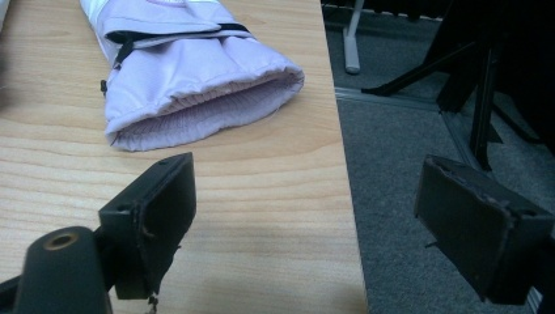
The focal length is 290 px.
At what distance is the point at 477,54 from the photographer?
1.000 m

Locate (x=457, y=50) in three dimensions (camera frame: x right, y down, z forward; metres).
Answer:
(0.673, -0.397, 1.054)

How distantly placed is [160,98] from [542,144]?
4.991 ft

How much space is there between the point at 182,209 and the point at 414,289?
0.822 meters

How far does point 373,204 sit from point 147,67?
0.852 meters

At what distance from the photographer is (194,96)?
149 millimetres

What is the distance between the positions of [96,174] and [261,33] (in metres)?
0.198

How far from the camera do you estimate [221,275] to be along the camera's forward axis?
115 mm

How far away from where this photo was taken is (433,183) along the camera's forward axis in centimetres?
8.3

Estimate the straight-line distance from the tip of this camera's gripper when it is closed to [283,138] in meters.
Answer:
0.065

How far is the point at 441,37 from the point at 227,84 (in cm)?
134.9

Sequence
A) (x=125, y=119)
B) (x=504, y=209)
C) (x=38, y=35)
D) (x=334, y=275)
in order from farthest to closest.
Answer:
(x=38, y=35), (x=125, y=119), (x=334, y=275), (x=504, y=209)

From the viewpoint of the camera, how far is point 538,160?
3.564ft

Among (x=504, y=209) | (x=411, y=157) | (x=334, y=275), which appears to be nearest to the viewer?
(x=504, y=209)

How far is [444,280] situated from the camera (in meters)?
0.757

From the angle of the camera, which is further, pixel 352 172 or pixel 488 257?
pixel 352 172

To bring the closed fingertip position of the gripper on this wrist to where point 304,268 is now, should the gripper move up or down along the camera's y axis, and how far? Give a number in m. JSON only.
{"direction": "down", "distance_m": 0.041}

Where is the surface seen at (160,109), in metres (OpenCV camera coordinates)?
(-0.059, -0.024, 0.143)

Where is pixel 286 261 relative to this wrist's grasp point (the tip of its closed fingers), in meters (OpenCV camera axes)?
(-0.005, 0.038, 0.009)

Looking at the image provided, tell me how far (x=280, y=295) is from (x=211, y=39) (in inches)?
5.90

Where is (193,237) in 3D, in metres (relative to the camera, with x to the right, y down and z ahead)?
(-0.037, 0.036, 0.125)

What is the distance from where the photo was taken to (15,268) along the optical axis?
0.103 m

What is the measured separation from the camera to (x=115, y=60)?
0.164m

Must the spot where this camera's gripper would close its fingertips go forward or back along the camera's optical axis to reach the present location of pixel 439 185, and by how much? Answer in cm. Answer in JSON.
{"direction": "back", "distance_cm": 3.2}

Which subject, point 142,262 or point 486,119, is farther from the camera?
point 486,119

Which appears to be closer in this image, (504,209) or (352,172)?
(504,209)

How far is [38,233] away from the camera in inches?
4.79
